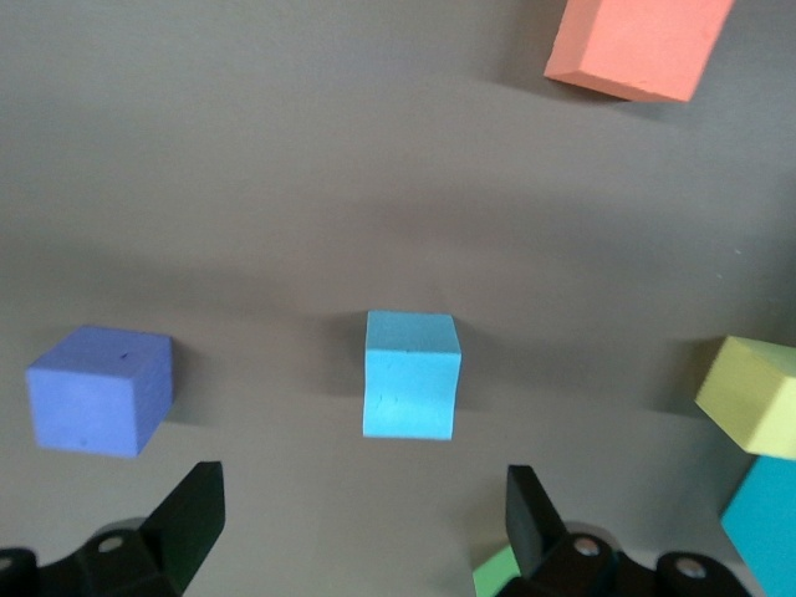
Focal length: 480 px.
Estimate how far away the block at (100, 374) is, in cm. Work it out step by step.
Actual span ~ 8.2 cm
Opposite edges: (91, 452), (106, 328)
Apparent span = sqrt((106 - 91)**2 + (452 - 328)**2) = 125 px
Distance from the camera = focal length * actual span / apparent span = 480 * 8.2 / 125 = 31.5 cm
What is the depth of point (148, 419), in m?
0.320
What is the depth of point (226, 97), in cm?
28.4
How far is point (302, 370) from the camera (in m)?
0.355
